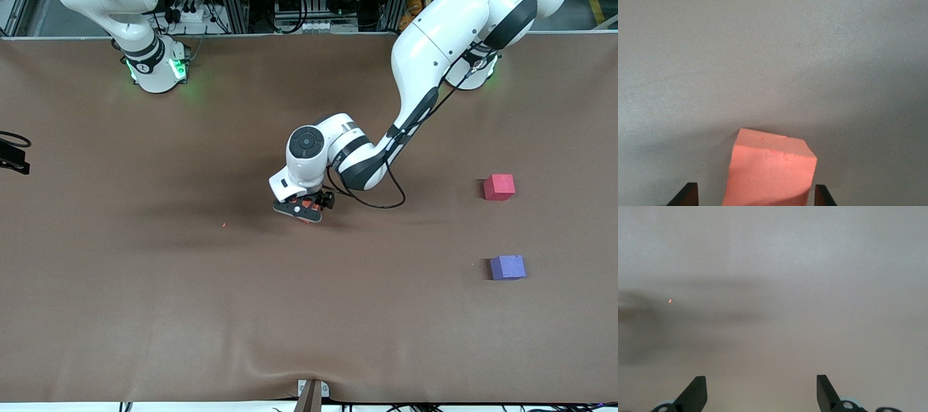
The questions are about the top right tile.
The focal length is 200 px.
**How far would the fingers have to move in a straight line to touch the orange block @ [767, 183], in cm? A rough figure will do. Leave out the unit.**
3

